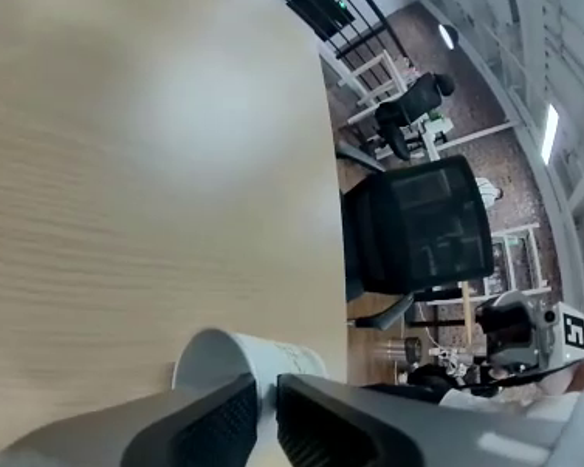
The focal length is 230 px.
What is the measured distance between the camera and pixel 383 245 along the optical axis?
91.3 centimetres

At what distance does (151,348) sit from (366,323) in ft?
2.01

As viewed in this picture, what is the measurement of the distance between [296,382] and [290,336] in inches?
5.06

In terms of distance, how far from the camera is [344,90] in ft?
10.34

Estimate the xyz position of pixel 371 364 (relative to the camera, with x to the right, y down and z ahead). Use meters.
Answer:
(0.755, 1.176, 1.933)

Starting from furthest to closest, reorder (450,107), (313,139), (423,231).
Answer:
(450,107), (423,231), (313,139)

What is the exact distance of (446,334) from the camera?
3.02 meters

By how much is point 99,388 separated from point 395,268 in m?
0.94

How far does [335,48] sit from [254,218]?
405.7 cm

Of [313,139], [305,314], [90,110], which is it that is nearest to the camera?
[90,110]

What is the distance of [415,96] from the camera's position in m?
2.05

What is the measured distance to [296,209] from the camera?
0.28 meters

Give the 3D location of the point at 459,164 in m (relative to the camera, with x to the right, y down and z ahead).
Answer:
(0.661, -0.278, 0.836)

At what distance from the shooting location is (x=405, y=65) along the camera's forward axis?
2513mm

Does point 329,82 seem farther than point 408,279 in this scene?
Yes

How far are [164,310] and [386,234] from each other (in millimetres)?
893

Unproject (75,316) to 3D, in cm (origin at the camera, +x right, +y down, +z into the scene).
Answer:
(-12.4, 4.6, 9.5)

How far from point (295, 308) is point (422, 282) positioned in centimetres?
77.5

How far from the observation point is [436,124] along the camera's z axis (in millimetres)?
2819

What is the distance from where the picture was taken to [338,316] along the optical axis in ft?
0.94

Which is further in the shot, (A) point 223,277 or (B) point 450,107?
(B) point 450,107

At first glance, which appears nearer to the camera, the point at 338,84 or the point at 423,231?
the point at 423,231

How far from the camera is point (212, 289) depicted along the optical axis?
0.17 m
